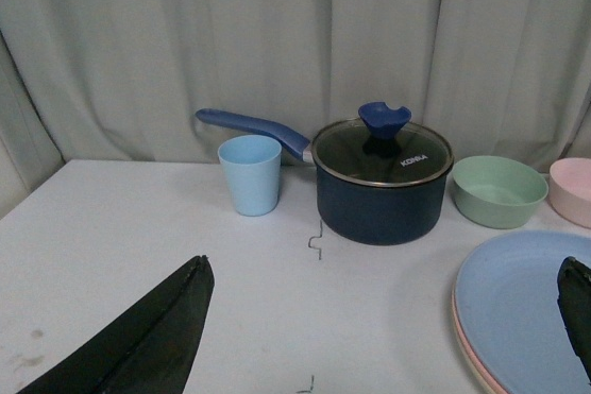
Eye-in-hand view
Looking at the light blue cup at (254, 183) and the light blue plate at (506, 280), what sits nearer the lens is the light blue plate.
